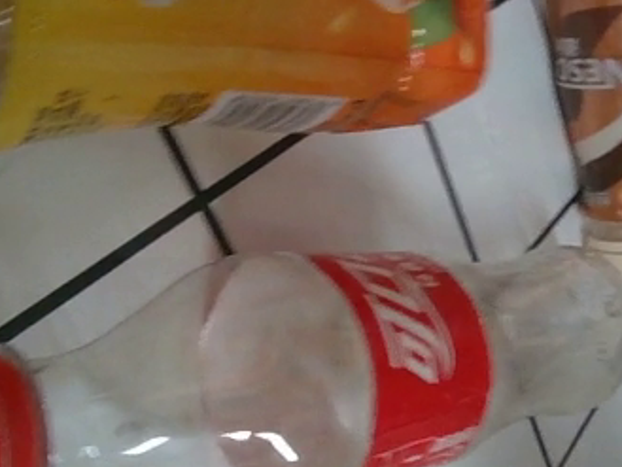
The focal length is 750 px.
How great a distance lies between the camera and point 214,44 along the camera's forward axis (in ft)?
0.463

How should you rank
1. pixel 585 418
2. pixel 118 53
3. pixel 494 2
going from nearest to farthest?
pixel 118 53 < pixel 494 2 < pixel 585 418

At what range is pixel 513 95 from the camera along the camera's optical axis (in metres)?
0.312

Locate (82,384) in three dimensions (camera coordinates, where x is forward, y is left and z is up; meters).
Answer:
(0.138, 0.041, -0.027)

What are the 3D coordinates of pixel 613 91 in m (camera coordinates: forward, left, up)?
(0.304, -0.126, 0.059)

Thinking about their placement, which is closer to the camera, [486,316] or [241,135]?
[486,316]

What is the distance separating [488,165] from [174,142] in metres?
0.145

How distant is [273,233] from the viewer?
0.221m

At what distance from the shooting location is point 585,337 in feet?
0.752

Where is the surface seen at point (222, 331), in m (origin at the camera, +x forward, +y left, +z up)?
(0.147, 0.017, -0.019)

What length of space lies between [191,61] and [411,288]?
7.2cm

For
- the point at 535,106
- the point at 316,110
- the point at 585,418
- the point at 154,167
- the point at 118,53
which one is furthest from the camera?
the point at 585,418

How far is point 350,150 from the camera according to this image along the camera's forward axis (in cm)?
24.4

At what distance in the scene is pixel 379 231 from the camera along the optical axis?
252mm

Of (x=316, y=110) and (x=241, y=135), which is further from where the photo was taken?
(x=241, y=135)

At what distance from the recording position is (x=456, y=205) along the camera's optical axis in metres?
0.283

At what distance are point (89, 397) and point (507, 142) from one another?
221 mm

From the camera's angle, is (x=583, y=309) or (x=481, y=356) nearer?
(x=481, y=356)

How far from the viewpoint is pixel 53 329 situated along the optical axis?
176mm

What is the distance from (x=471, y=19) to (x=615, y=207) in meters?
0.172

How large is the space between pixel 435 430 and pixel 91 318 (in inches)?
3.37

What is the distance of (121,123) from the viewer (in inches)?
5.80

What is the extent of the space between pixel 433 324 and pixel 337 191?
0.078 metres
